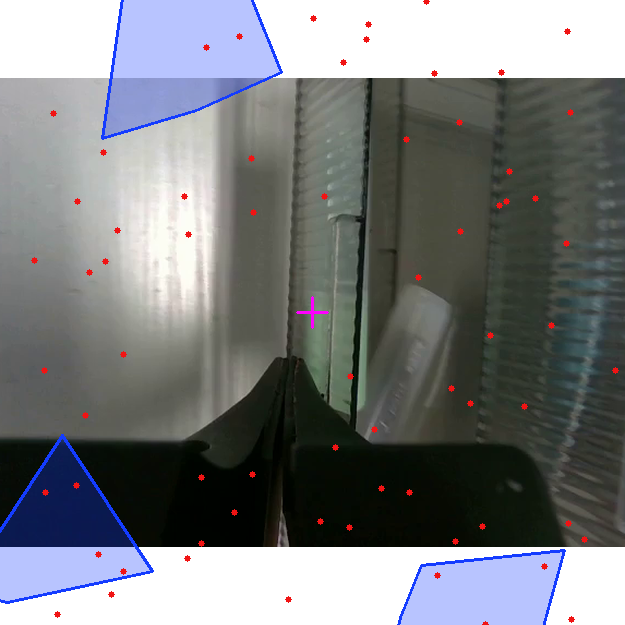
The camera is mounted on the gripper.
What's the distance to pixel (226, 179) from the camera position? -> 20.8 cm
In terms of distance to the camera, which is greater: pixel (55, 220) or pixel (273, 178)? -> pixel (273, 178)
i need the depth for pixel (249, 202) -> 21.4 cm
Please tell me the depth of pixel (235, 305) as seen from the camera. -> 21.5 cm
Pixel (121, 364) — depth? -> 19.4 cm
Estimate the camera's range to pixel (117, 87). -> 18.4 cm
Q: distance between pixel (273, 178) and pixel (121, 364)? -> 11.6 cm
